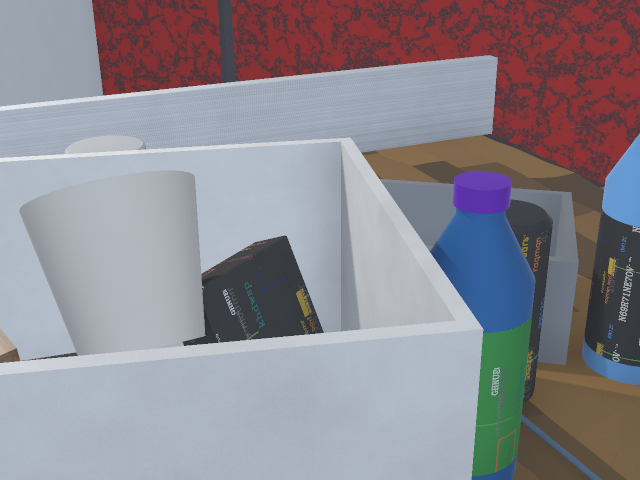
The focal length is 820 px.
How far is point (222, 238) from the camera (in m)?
0.553
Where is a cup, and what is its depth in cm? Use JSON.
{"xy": [122, 260], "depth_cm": 37.9}
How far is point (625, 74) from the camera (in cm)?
306.2
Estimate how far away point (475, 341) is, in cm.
31.5
